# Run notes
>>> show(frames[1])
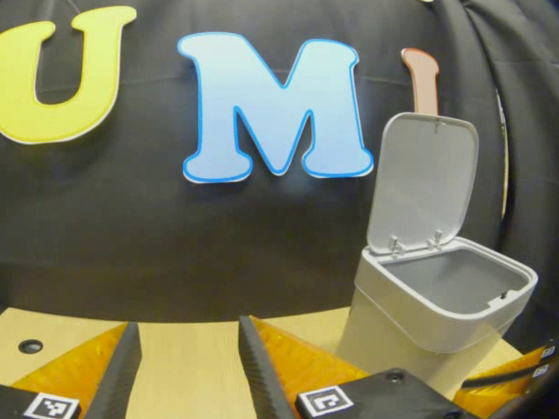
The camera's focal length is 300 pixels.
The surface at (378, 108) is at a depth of 60cm.
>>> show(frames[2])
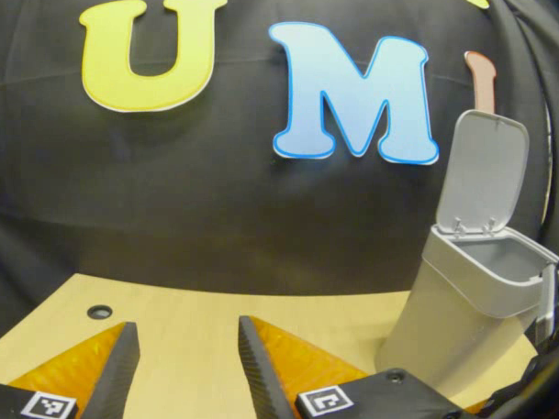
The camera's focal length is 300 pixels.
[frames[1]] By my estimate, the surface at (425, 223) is 41cm from the camera.
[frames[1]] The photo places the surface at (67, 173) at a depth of 45cm.
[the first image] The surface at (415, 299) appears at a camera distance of 27cm.
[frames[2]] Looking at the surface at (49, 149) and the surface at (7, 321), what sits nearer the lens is the surface at (49, 149).
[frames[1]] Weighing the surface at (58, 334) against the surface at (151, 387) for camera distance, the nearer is the surface at (151, 387).
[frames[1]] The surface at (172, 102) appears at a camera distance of 49cm.
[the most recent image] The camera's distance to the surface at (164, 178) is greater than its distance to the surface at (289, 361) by 48cm.
